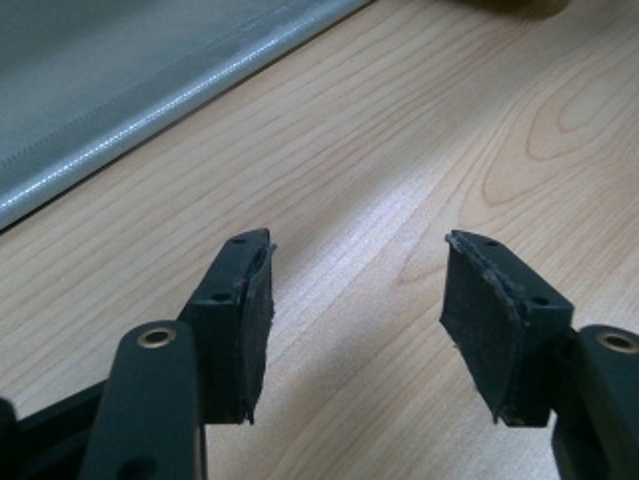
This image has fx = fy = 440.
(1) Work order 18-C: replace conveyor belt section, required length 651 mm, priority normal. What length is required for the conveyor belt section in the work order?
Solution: The required length is 651 mm.
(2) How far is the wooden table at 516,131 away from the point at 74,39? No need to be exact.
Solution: 21cm
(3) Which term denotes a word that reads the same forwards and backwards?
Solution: A palindrome
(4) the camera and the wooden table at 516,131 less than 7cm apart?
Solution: no
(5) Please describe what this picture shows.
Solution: The picture shows two black gripper fingers held open above a light surface with a wood-grain pattern, with a shiny-edged grey item in one corner and a dark object partly visible at the top.
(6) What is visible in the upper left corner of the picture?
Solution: It is a grey, flat item with a shiny, rounded edge.
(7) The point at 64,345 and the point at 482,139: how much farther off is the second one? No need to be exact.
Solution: 4cm
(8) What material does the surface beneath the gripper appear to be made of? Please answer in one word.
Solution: Wood
